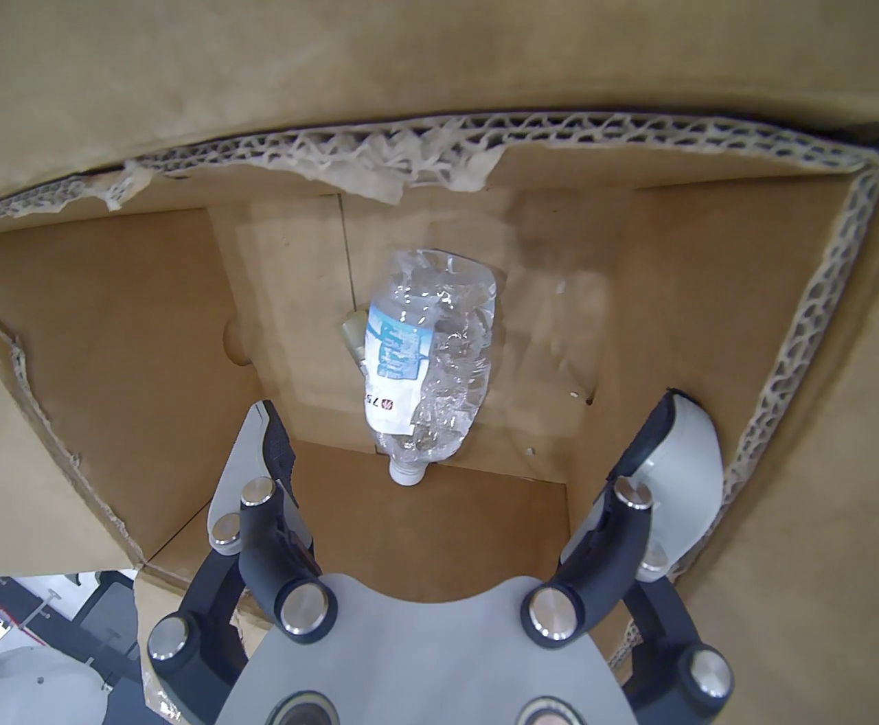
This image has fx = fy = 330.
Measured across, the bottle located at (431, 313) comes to 8 cm.
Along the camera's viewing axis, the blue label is 20 cm out.
